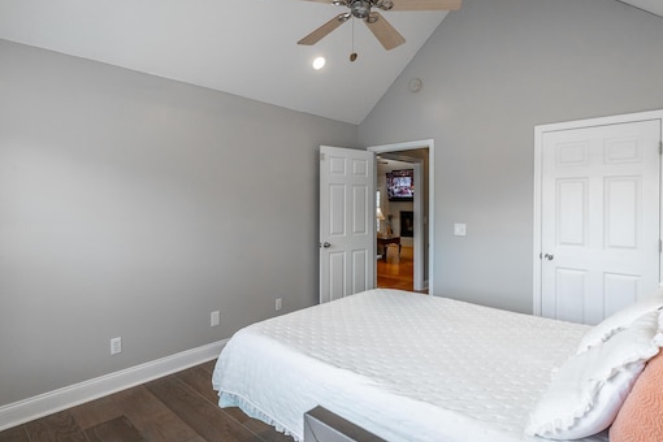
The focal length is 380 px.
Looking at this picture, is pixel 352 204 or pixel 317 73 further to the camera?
pixel 352 204

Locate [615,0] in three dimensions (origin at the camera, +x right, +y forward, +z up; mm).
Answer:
(2251, 2928, 1748)

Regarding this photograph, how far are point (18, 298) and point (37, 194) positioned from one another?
2.18 feet

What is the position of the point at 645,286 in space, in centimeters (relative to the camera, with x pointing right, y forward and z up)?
(243, 293, -50)

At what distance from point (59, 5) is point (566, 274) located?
13.8 ft

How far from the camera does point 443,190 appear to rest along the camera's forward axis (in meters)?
3.97

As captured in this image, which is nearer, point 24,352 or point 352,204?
point 24,352

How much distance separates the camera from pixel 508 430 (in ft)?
4.06

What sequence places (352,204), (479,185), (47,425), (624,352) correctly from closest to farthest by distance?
(624,352), (47,425), (479,185), (352,204)

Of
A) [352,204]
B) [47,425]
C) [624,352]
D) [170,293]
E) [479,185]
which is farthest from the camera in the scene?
[352,204]

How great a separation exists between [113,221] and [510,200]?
11.1 feet

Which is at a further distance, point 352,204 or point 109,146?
point 352,204

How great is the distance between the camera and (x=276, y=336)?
81.3 inches

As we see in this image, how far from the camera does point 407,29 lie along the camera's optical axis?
146 inches

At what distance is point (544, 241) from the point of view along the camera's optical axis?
11.1 feet

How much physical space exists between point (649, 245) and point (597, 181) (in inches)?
23.6

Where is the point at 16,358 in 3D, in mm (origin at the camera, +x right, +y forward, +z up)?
(-1990, 2425, -863)

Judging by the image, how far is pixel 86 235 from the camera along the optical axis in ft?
8.76

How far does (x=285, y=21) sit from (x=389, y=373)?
8.99 feet

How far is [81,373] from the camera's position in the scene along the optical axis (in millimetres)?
2698

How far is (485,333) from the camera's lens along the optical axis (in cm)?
210

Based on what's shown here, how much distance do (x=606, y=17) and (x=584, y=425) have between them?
3270mm

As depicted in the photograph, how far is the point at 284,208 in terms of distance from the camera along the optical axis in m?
3.97
